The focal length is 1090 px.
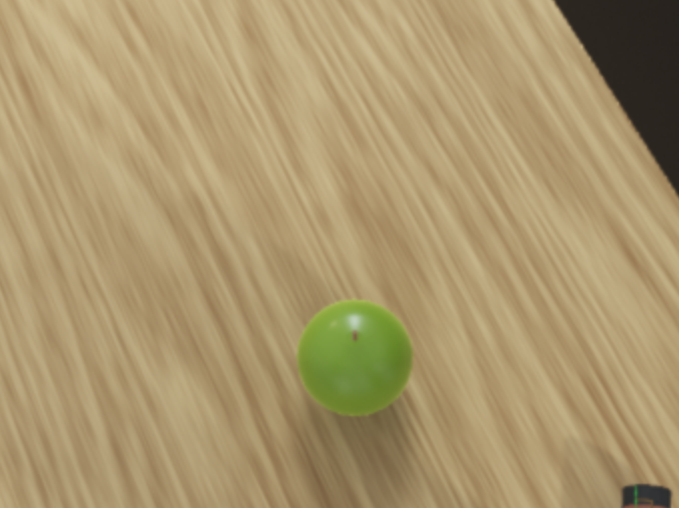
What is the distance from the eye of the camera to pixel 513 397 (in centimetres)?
60.5

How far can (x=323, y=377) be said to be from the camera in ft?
1.840

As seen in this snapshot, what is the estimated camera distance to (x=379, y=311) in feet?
1.887

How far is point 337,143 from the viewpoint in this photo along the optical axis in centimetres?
67.6

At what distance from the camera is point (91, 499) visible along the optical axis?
58.5 cm

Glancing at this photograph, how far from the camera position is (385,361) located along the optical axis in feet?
1.835
